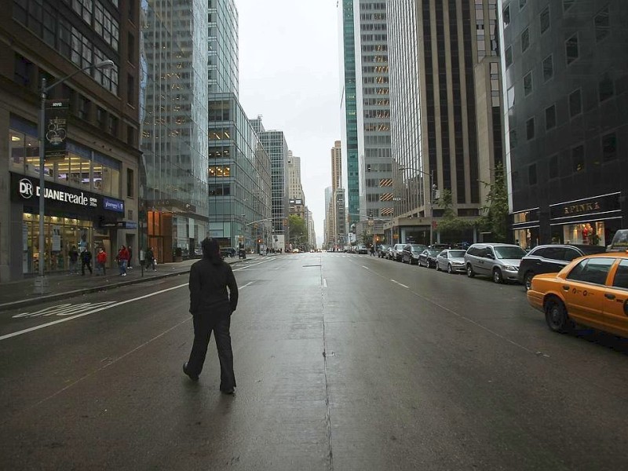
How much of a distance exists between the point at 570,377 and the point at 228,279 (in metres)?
4.24

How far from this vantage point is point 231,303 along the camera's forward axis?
5004 mm

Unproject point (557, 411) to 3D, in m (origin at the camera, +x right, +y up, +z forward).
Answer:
(2.33, -1.68, 4.18)

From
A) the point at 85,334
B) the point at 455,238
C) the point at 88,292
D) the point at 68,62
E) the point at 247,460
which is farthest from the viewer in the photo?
the point at 455,238

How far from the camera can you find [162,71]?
42312 mm

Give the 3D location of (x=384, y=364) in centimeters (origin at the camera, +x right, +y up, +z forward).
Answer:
(95, -174, 590)

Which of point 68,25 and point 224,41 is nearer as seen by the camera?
point 68,25

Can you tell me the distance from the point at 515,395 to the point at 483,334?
325 centimetres

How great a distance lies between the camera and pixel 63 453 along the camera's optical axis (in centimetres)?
347

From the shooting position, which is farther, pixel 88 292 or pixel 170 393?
pixel 88 292

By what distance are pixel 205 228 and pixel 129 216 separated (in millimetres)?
24416

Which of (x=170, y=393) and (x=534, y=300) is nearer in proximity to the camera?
(x=170, y=393)

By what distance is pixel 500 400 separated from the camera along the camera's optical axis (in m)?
4.48

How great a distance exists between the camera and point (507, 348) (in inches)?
262

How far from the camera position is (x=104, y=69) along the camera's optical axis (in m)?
29.5

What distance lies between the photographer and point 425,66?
71.8 meters

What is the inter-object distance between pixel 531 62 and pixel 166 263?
34.8 metres

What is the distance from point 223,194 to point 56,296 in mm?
57993

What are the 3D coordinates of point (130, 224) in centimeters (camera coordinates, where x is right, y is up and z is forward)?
(-1238, 72, 2955)

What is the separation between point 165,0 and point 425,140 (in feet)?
142

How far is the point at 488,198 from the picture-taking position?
140 ft

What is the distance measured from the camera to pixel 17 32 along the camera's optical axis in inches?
810

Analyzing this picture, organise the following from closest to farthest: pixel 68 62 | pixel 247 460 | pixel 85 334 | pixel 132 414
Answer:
1. pixel 247 460
2. pixel 132 414
3. pixel 85 334
4. pixel 68 62
